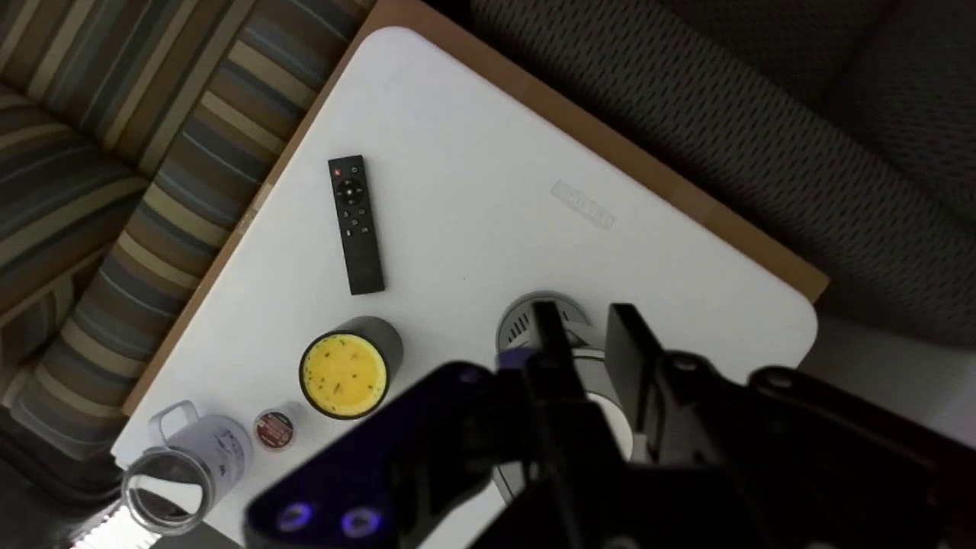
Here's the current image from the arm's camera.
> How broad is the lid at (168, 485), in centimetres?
8.7cm.
